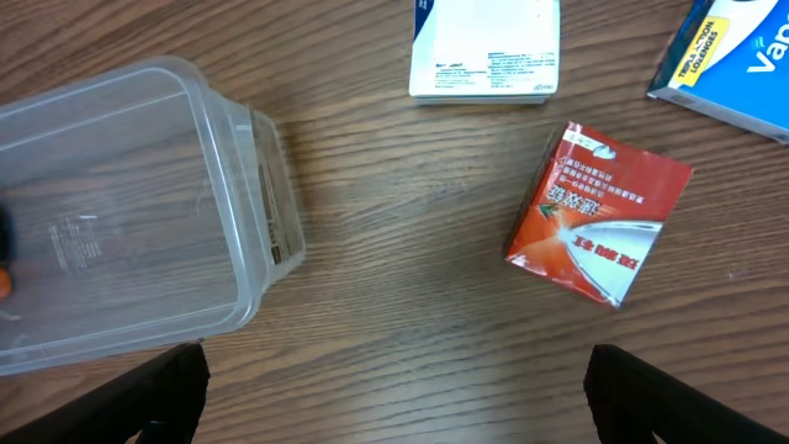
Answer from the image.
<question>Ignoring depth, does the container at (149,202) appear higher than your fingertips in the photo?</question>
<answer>Yep.</answer>
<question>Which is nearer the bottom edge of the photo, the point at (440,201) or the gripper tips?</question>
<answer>The gripper tips.</answer>
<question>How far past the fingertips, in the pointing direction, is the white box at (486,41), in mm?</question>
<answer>163mm.</answer>
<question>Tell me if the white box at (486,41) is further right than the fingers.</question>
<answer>Yep.</answer>
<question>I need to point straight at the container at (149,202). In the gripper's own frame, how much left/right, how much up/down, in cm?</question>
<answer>18.6cm left and 4.3cm down.</answer>
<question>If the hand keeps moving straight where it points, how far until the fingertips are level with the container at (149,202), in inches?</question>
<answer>8.2in.</answer>
